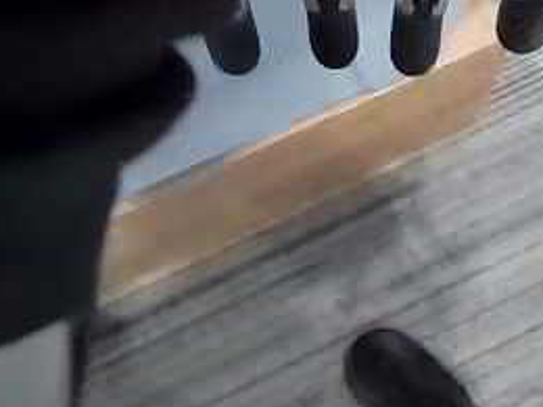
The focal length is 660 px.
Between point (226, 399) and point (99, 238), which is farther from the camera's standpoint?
point (226, 399)

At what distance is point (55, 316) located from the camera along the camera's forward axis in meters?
0.12

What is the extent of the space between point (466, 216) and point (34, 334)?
1.619ft

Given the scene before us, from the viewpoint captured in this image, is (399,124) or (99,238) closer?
(99,238)

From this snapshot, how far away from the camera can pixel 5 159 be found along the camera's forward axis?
95mm

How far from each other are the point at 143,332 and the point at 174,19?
1.753ft

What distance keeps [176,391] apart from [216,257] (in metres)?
0.11

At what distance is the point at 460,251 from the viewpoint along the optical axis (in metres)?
0.57

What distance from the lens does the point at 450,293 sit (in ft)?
1.85

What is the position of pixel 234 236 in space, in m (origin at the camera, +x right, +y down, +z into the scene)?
(-0.031, 0.029, 0.581)

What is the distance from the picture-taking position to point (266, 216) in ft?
1.85

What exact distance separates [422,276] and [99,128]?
50.6 cm

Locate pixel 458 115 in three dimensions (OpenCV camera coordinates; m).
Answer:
(0.154, -0.071, 0.525)

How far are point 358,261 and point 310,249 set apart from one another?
0.04 meters

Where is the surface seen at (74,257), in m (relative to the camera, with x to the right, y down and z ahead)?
(-0.034, 0.009, 0.118)

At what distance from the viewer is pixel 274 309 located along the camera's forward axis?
0.58 meters

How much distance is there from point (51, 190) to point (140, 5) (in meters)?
0.04

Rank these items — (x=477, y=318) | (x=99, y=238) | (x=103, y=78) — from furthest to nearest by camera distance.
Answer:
(x=477, y=318) > (x=99, y=238) > (x=103, y=78)

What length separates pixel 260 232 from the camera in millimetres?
590

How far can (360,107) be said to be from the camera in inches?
16.01

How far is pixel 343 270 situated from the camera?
57.3 cm

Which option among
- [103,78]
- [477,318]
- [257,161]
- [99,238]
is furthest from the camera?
[477,318]

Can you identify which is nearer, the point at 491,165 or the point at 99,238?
the point at 99,238
